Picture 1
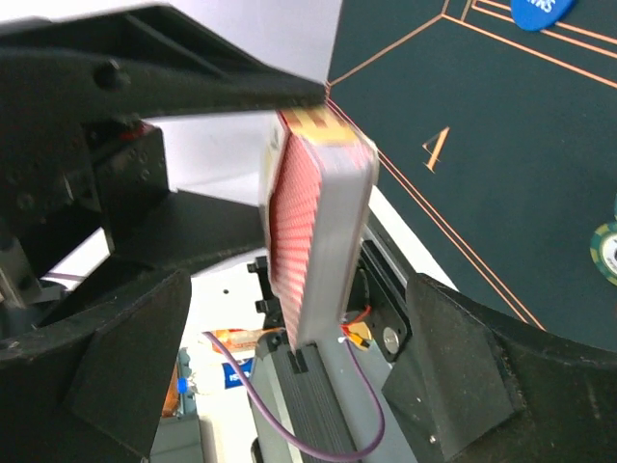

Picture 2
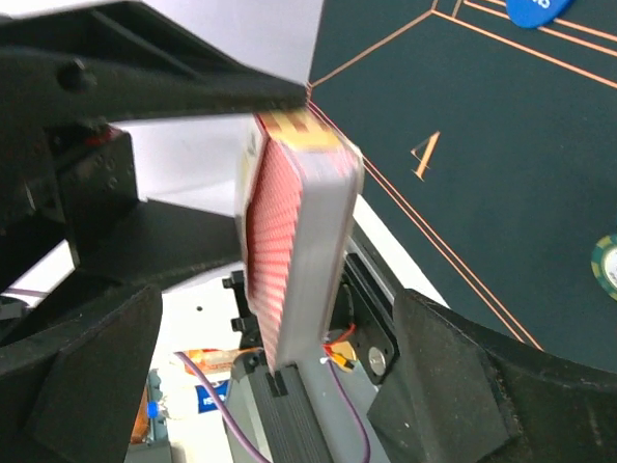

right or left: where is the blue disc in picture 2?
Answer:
right
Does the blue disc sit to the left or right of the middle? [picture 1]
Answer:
right
